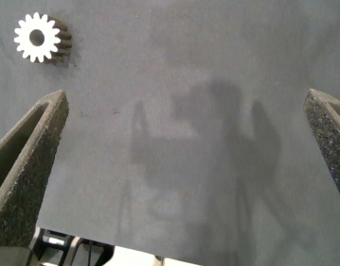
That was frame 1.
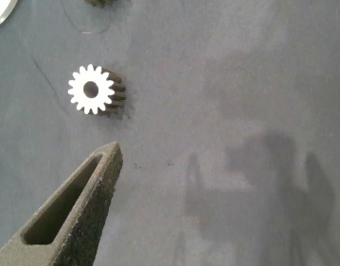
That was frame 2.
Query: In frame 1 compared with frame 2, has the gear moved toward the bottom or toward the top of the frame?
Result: toward the top
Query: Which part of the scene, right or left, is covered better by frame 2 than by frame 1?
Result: left
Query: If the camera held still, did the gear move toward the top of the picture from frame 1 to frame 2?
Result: no
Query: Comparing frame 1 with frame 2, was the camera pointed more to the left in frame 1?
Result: no
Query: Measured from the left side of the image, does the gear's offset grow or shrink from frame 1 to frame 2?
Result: grow
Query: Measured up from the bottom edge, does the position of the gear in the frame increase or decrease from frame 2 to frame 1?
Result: increase
